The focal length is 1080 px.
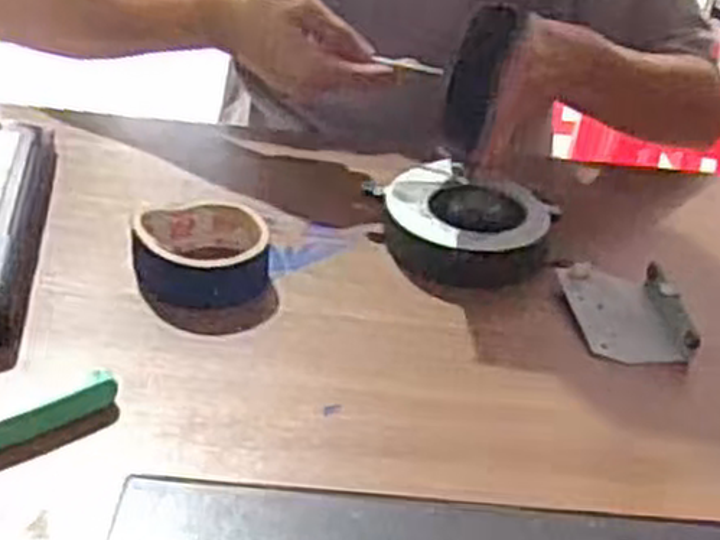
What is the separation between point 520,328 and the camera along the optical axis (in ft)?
2.290

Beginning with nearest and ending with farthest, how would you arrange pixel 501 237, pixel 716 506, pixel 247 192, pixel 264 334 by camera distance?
pixel 716 506 < pixel 264 334 < pixel 501 237 < pixel 247 192

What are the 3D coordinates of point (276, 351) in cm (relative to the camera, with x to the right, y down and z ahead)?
(-5.1, 4.9, 65.3)

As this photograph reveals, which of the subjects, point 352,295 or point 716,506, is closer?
point 716,506

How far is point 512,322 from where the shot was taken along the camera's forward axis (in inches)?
27.65

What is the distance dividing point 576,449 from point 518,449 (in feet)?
0.115

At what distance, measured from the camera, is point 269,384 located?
2.059ft

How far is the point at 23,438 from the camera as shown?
1.843 ft

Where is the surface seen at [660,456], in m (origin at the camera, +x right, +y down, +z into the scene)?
(0.176, 0.110, 0.624)

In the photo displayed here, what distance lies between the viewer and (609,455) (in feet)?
2.045

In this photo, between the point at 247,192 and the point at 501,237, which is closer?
the point at 501,237

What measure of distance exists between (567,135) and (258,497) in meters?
0.534

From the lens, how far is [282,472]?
0.578 m

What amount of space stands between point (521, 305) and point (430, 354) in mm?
91

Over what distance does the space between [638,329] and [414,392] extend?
16.8 centimetres

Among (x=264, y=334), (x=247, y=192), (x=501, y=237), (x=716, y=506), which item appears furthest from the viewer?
(x=247, y=192)

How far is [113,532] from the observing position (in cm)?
52.3

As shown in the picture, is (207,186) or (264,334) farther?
(207,186)

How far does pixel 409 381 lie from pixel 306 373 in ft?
0.201

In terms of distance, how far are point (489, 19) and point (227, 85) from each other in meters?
0.318

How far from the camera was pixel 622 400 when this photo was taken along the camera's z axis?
0.655 m

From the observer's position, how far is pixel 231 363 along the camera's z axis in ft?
2.103

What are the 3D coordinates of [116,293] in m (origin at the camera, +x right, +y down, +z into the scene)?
(-0.155, 0.015, 0.688)
